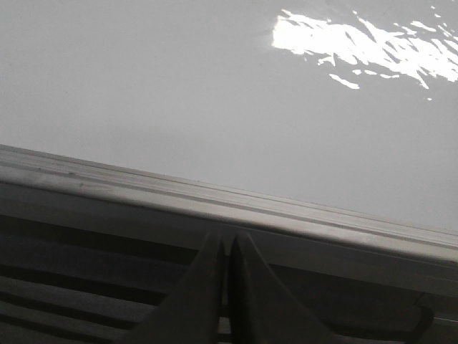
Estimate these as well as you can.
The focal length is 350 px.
- gap fingertips the rail at <229, 208> (cm): 7.9
